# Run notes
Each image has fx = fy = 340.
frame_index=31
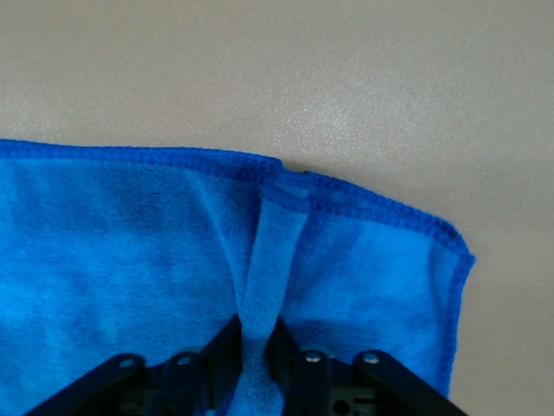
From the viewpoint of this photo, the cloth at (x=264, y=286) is 13.3 cm away.
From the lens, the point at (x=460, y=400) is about 15.8 cm away.
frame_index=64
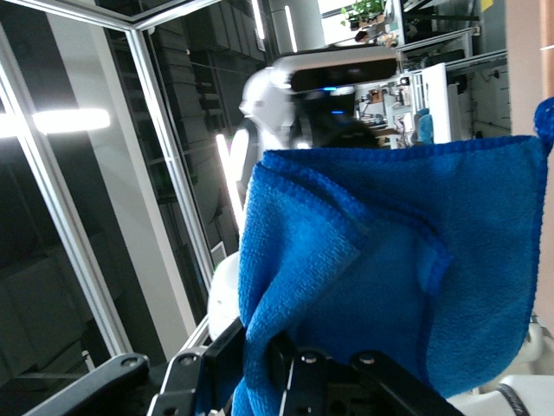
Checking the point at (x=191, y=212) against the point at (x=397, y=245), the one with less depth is the point at (x=397, y=245).
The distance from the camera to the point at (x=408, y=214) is 13.9 cm.
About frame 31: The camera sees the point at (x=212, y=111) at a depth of 13.8 cm.
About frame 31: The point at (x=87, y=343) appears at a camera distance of 15.2 cm.
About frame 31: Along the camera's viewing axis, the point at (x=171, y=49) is 13.4 cm out.
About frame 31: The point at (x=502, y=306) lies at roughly 14.9 cm from the camera.
